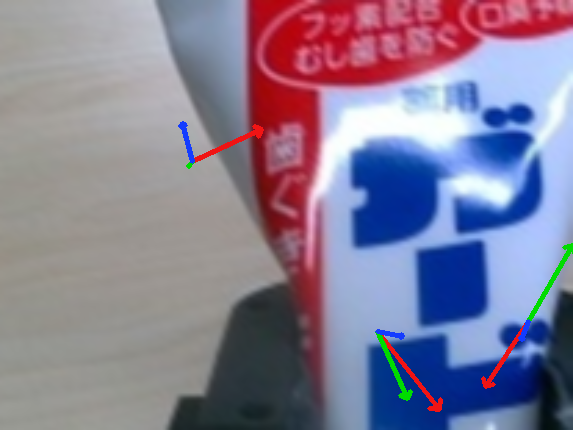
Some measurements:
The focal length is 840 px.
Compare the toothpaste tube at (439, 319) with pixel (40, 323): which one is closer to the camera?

the toothpaste tube at (439, 319)

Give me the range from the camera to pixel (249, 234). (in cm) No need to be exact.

34 centimetres

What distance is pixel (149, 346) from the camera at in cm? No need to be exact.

30 centimetres

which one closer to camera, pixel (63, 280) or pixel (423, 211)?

pixel (423, 211)

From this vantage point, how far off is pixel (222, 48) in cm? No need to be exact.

9 centimetres

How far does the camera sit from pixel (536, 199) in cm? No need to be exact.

9 centimetres

